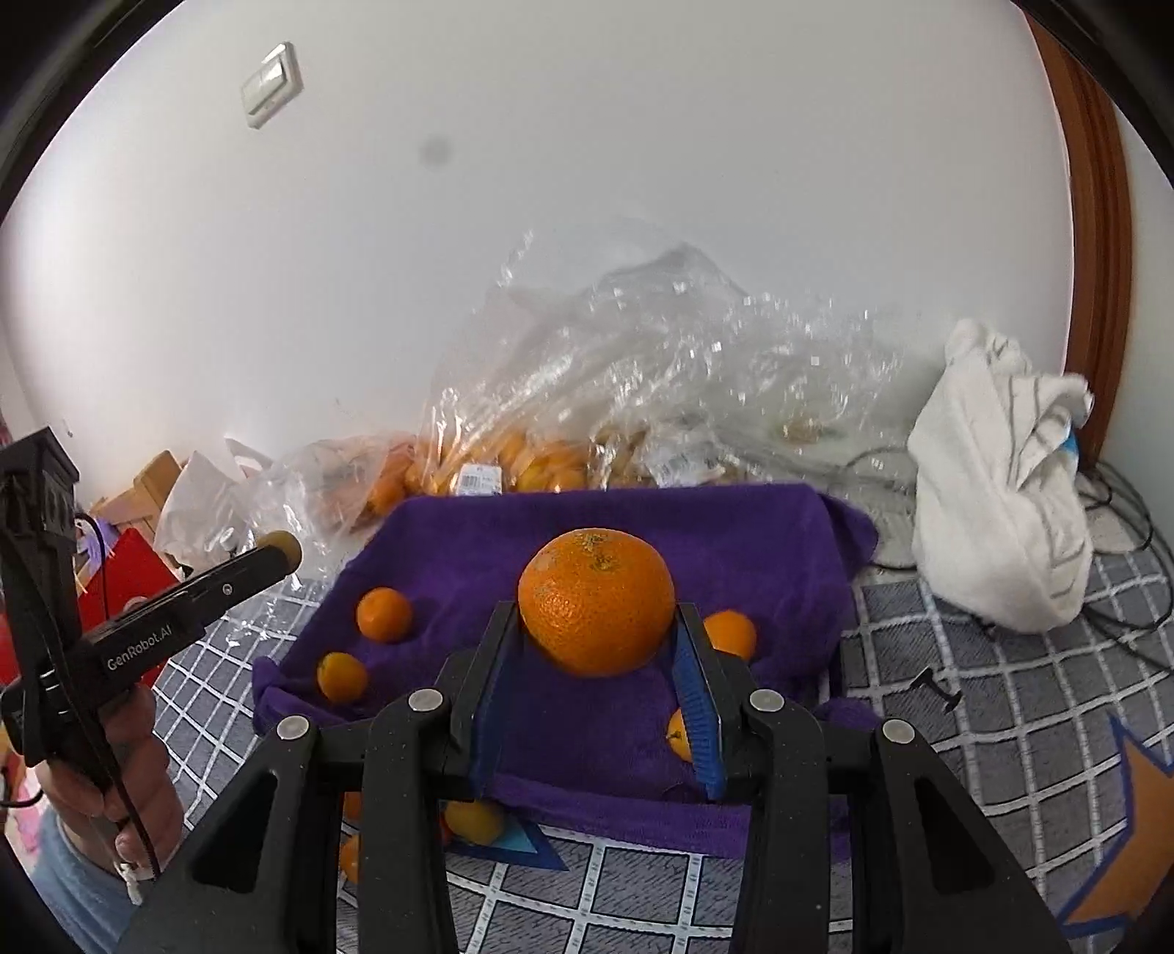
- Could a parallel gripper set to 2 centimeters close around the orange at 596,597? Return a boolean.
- False
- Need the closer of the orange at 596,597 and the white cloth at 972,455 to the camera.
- The orange.
